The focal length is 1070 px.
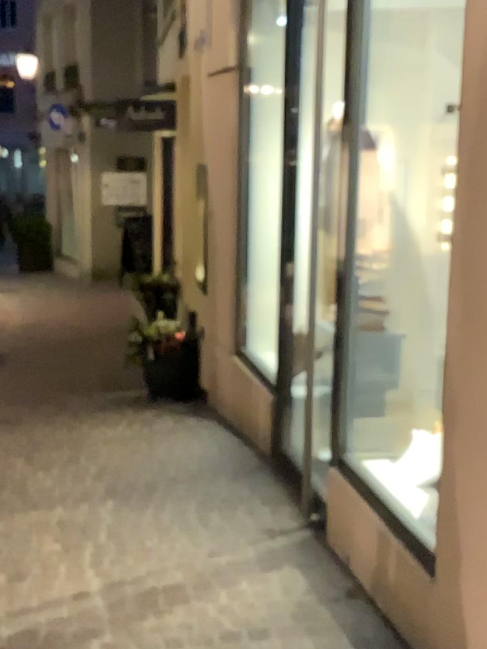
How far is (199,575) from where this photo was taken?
386cm

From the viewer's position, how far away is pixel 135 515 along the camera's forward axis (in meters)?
4.55

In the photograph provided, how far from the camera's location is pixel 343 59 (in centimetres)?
412

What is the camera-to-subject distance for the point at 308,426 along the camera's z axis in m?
4.42

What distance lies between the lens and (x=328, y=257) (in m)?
4.25

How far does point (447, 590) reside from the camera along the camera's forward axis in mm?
3005

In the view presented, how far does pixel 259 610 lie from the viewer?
356 centimetres
